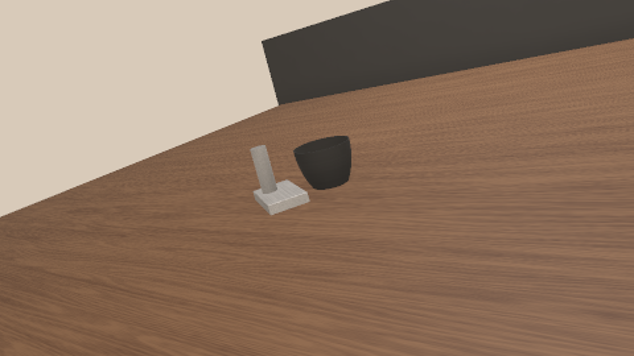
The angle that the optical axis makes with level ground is 16°.
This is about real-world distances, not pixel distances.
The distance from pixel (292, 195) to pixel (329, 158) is 0.048 m.
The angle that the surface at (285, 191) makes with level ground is 1°.
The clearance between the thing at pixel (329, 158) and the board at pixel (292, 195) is 0.011 m.
